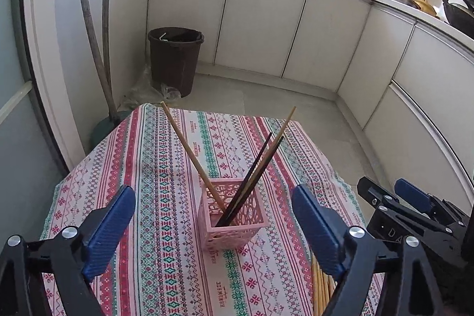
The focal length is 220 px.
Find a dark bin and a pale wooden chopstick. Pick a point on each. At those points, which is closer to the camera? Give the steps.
Dark bin: at (174, 53), depth ≈ 86.1 cm
Pale wooden chopstick: at (219, 201), depth ≈ 28.6 cm
Comparison: 28.6 < 86.1
Closer: pale wooden chopstick
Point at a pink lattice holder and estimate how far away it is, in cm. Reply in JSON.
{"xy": [229, 238], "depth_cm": 26.6}
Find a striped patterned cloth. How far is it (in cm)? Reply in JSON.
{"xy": [172, 299], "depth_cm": 22.8}
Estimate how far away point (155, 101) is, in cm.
91.7
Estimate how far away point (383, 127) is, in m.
0.794
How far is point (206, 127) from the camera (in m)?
0.499
